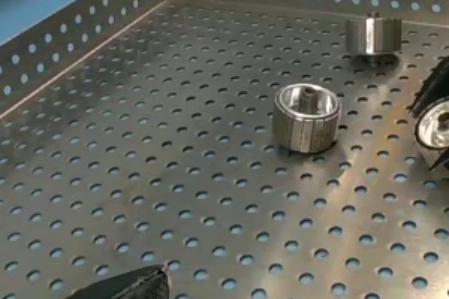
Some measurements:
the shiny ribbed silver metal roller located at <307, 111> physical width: 0.037m
